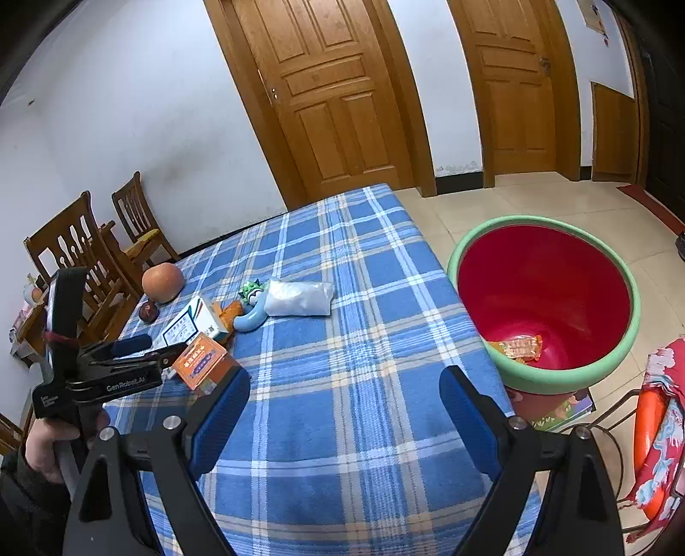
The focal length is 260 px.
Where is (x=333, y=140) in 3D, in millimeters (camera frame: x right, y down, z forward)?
(-67, -1055, 1544)

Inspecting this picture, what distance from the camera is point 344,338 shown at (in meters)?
0.223

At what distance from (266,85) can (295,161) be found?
0.608 meters

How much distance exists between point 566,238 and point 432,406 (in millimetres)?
313

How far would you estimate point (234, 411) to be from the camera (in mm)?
91

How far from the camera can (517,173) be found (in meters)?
1.568

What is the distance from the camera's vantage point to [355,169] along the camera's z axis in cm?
168.1

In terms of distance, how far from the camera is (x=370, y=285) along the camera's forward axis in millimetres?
261

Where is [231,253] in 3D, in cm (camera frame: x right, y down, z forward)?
(-19.5, -7.7, 42.7)

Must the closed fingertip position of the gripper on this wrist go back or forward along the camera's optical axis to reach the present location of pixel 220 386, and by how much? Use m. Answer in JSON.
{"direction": "back", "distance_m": 0.039}

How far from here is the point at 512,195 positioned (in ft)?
4.442

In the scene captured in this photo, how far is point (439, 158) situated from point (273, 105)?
44.61 inches

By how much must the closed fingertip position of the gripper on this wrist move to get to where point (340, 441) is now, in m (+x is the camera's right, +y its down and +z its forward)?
(-0.003, 0.061, 0.029)

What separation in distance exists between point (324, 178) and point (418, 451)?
1866 mm

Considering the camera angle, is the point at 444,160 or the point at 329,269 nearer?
the point at 329,269

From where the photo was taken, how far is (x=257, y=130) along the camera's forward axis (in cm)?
128.2

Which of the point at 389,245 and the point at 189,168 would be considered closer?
the point at 389,245

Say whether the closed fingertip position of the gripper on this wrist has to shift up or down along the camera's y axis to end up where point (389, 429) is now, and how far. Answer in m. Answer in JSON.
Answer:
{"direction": "down", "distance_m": 0.050}

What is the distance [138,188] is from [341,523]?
2141 mm

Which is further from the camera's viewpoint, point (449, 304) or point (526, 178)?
point (526, 178)

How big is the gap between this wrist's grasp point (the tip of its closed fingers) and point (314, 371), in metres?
0.086

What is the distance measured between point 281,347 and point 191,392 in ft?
0.368

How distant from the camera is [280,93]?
1.302 metres

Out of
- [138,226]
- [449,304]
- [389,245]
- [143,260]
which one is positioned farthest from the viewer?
[138,226]

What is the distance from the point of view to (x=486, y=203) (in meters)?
1.356

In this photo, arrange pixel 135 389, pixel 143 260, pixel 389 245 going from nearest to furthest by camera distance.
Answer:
1. pixel 135 389
2. pixel 389 245
3. pixel 143 260

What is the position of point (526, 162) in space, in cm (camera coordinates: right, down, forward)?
(144.1, -106.2, 148.8)
